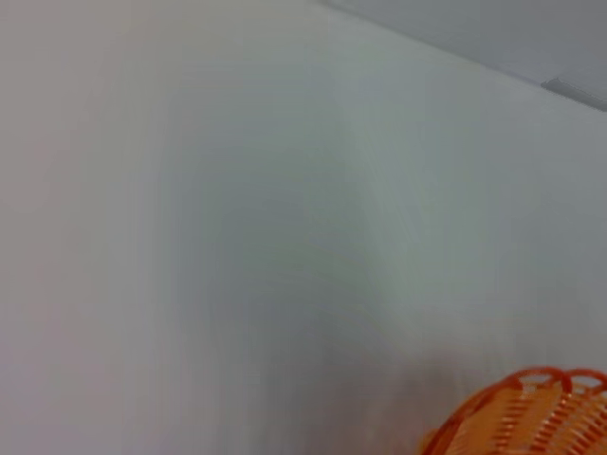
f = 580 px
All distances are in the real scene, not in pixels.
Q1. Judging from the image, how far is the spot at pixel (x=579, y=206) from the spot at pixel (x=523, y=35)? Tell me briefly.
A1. About 136 mm apart.

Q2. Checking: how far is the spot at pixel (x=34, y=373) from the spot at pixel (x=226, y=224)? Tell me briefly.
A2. ~101 mm

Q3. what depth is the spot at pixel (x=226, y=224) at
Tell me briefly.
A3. 270 mm.

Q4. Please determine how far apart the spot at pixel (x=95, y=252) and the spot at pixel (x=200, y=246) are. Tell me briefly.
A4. Best guess: 45 mm.

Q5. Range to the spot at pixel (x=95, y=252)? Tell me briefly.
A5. Roughly 240 mm from the viewpoint.

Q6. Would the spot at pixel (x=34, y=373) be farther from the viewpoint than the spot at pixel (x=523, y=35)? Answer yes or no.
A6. no

